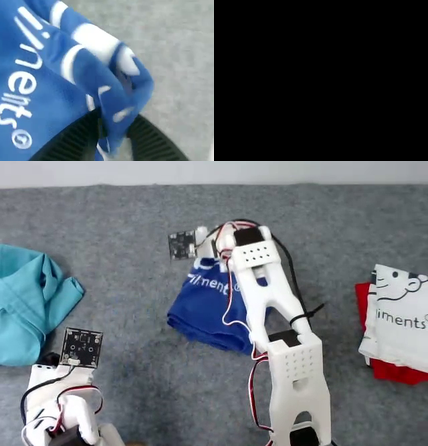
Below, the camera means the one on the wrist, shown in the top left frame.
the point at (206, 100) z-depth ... 26.7 centimeters
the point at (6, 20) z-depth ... 12.0 centimeters
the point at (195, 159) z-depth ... 31.1 centimeters
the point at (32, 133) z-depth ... 14.8 centimeters
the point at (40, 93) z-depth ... 14.0 centimeters
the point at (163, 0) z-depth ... 17.8 centimeters
